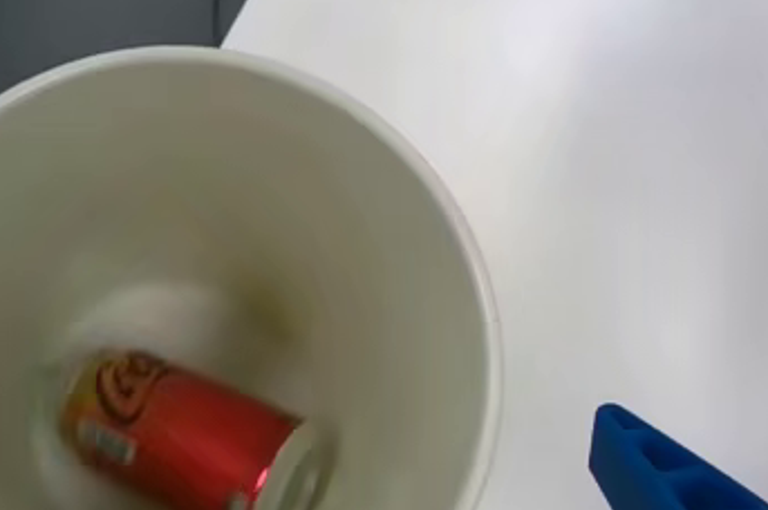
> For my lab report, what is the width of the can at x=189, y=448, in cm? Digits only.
5.7
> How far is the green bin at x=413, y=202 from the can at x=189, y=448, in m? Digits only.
0.143
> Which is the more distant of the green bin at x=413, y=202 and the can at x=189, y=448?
can
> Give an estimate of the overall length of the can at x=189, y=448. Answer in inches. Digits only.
4.8
